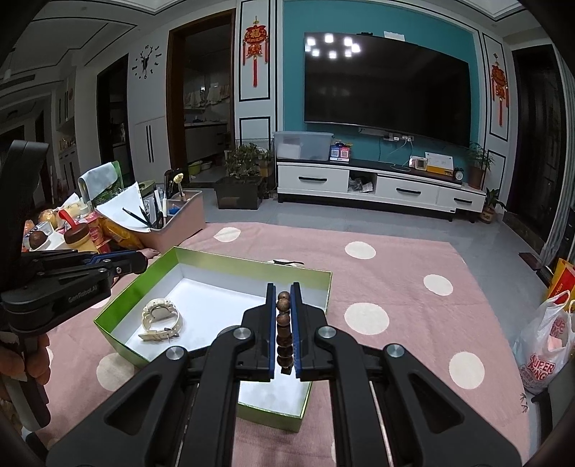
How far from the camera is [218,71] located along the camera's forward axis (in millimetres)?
3136

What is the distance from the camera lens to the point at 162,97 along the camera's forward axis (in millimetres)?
1972

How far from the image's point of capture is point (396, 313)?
31.0 cm

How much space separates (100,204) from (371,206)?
1.864 metres

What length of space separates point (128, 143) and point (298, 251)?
125.39 inches

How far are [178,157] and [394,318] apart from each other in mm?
2807

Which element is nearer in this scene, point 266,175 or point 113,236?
point 113,236

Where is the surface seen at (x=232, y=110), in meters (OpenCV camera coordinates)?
(-0.520, -1.232, 1.923)

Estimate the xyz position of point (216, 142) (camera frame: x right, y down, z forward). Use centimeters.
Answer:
(-117.3, -158.2, 349.6)

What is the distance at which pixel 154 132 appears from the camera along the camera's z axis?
2.206 meters

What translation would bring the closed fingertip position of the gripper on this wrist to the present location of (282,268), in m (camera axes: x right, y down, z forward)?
(-0.004, 0.014, 0.185)

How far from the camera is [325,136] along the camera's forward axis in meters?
1.608

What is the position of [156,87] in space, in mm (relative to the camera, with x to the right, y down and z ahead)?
(-1557, -1773, 1911)

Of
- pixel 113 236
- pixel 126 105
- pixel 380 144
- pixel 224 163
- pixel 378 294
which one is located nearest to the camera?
pixel 378 294

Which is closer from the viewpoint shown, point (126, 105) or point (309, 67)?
point (309, 67)

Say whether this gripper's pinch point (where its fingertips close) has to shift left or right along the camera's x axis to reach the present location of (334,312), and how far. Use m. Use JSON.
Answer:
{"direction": "right", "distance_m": 0.077}

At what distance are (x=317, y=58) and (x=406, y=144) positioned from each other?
3.727 feet

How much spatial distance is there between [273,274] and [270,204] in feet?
5.371

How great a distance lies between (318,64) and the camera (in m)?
1.532

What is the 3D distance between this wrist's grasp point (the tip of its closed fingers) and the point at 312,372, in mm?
69

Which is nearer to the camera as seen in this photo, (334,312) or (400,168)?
(334,312)

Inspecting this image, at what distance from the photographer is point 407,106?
1511 mm

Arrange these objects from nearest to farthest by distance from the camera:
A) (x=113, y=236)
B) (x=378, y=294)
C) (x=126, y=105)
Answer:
1. (x=378, y=294)
2. (x=113, y=236)
3. (x=126, y=105)

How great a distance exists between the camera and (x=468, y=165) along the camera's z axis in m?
1.585

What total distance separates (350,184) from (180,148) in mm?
2081

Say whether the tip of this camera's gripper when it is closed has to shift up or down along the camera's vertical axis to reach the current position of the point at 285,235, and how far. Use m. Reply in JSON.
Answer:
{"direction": "up", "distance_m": 0.033}

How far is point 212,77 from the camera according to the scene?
3.204 metres
